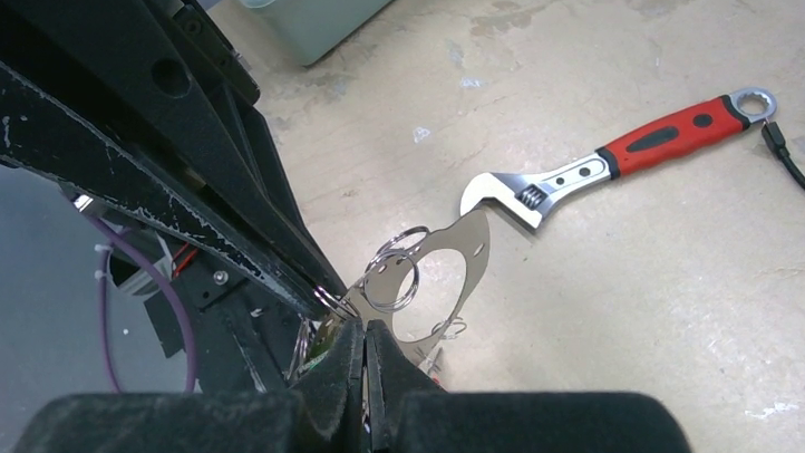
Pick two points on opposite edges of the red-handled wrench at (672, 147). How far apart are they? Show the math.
Actual size: about 21.5 cm
Opposite edges: (501, 204), (769, 116)
Size in the image = sqrt((769 - 501)^2 + (204 - 116)^2) = 282 px
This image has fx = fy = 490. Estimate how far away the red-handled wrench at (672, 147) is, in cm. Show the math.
Depth = focal length * actual size / size in the image = 490 * 21.5 / 282 = 37.4 cm
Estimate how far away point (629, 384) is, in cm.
33.9
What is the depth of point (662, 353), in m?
0.340
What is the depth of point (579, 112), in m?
0.422
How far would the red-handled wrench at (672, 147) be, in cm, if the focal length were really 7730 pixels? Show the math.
Depth = focal length * actual size / size in the image = 7730 * 21.5 / 282 = 589.3 cm
